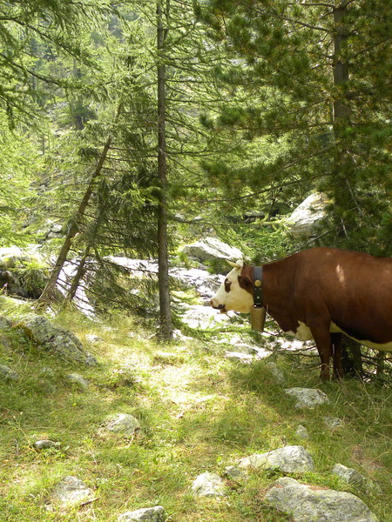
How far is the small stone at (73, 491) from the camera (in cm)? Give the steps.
Edge pixels: (52, 494), (93, 494)
Real size ≈ 29.9 cm
Apparent size = 93 - 52 = 41 px
Focal length ≈ 430 px
Distance from the camera = focal length * real size / apparent size = 430 * 29.9 / 41 = 313.6 cm
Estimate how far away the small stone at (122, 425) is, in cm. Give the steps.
Edge pixels: (103, 425), (140, 425)
Real size ≈ 37.2 cm
Apparent size = 140 - 103 = 37 px
Distance from the camera = focal length * real size / apparent size = 430 * 37.2 / 37 = 432.3 cm
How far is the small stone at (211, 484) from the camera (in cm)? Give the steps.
Edge pixels: (191, 488), (226, 488)
Real size ≈ 28.3 cm
Apparent size = 226 - 191 = 35 px
Distance from the camera = focal length * real size / apparent size = 430 * 28.3 / 35 = 347.7 cm
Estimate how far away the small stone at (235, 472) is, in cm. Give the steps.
Edge pixels: (224, 469), (244, 476)
Real size ≈ 18.6 cm
Apparent size = sqrt((244 - 224)^2 + (476 - 469)^2) = 21 px
Distance from the camera = focal length * real size / apparent size = 430 * 18.6 / 21 = 380.9 cm
